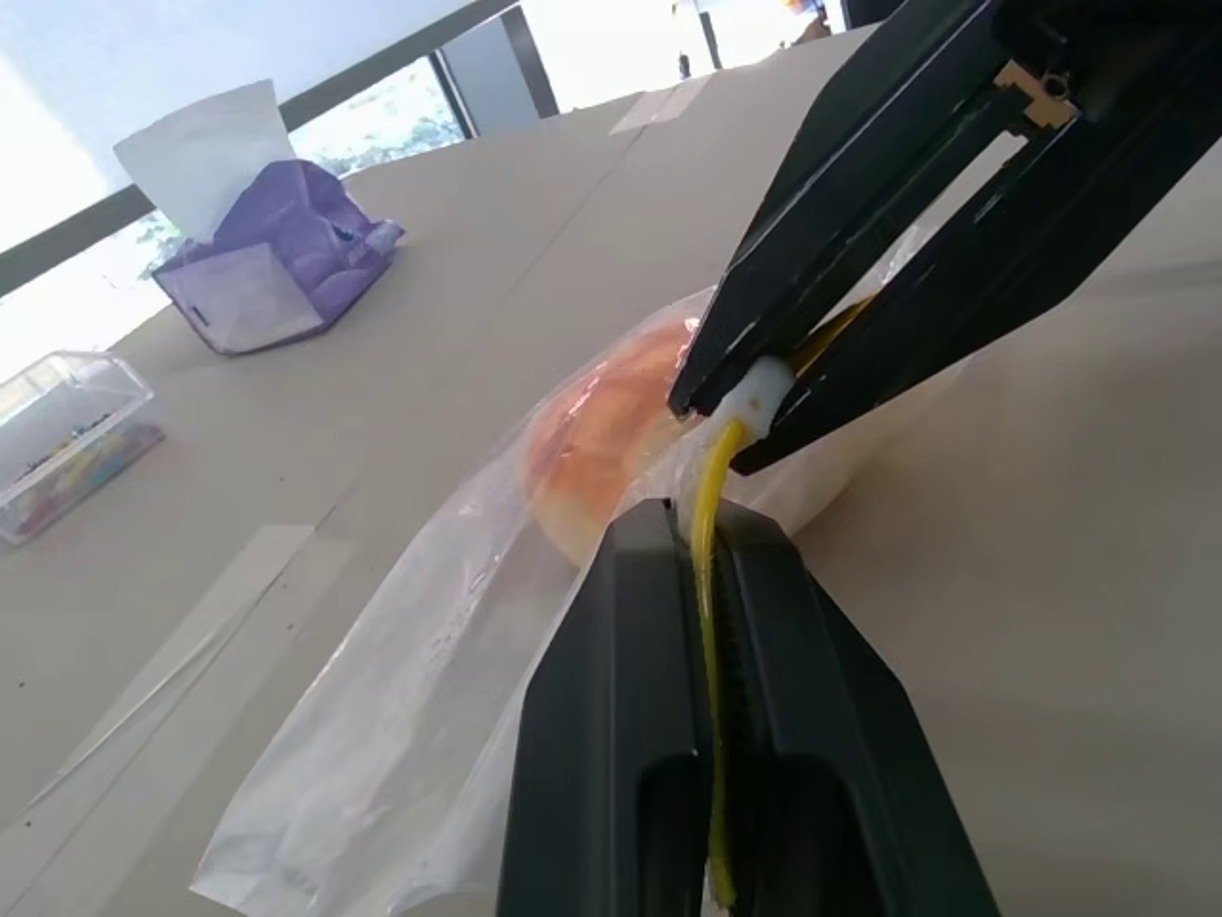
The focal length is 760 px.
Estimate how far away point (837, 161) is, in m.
0.08
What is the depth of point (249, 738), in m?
0.20
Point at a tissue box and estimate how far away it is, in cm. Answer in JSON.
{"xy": [294, 253], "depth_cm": 41.2}
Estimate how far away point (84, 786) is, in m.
0.21
